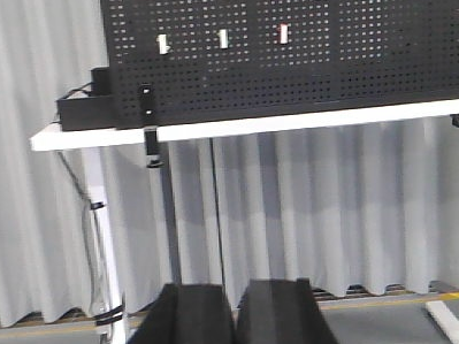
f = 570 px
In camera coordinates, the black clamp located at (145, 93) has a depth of 47.6 inches.
